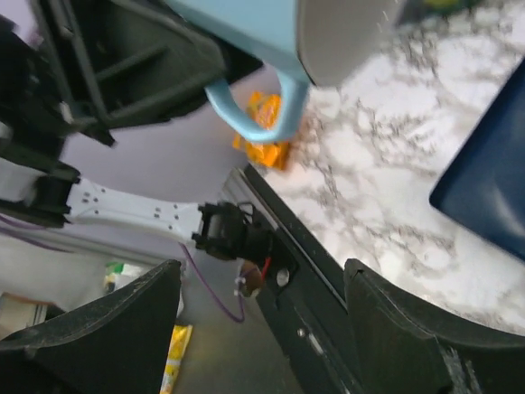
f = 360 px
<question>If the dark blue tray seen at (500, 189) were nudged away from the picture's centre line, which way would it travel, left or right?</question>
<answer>right</answer>
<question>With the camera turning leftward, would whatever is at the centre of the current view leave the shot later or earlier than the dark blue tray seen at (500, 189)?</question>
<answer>later</answer>
